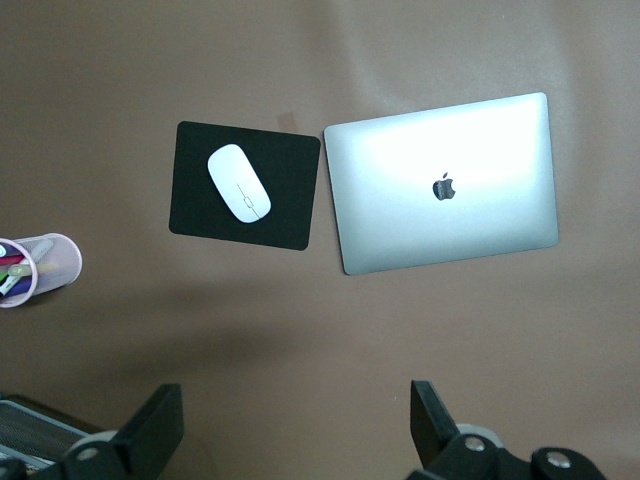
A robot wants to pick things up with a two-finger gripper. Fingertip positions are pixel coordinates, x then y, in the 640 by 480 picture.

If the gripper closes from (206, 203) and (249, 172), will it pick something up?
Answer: No

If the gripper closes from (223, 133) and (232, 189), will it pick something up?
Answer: No

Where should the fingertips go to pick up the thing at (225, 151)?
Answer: [[217, 196], [263, 170]]

